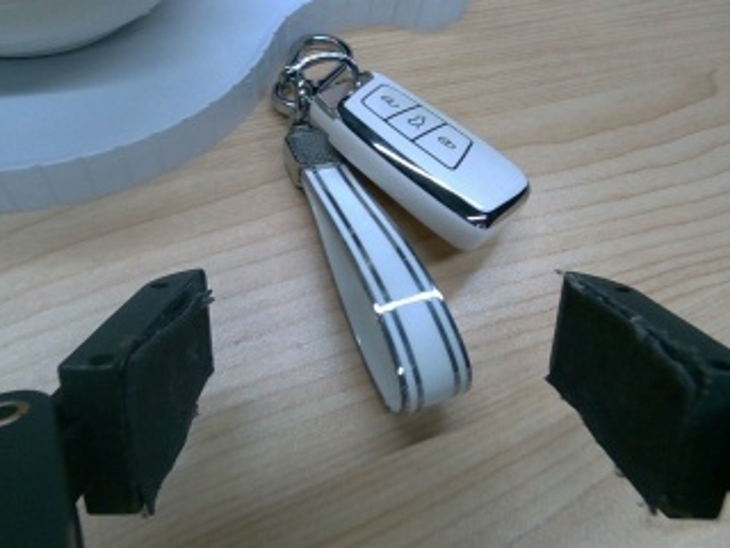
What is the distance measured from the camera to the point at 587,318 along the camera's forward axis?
0.08 meters

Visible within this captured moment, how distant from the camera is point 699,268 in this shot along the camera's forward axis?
0.535ft

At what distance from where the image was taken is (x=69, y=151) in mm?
125

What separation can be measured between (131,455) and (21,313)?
0.08 m

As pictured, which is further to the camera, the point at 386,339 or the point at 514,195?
the point at 514,195

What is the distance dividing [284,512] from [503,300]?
81 millimetres

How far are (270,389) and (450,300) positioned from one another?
0.06 metres

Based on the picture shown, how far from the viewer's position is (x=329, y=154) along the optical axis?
0.15 metres

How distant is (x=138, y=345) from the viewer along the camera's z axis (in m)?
0.07

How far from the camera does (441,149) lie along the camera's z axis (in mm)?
137

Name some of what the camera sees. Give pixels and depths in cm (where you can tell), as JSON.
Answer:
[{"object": "car key fob", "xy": [430, 156], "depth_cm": 13.4}, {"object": "metal ring", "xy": [313, 69]}]

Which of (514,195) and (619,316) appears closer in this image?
(619,316)

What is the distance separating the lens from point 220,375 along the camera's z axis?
0.12 m

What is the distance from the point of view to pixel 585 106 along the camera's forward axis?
0.644ft

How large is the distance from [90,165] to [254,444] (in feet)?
0.28

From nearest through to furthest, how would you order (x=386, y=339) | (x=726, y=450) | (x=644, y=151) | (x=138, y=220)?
(x=726, y=450) → (x=386, y=339) → (x=138, y=220) → (x=644, y=151)

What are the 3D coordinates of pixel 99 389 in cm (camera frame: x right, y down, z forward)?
(-3.4, 1.5, 6.0)

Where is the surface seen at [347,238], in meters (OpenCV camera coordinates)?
(-0.004, -0.009, 0.122)
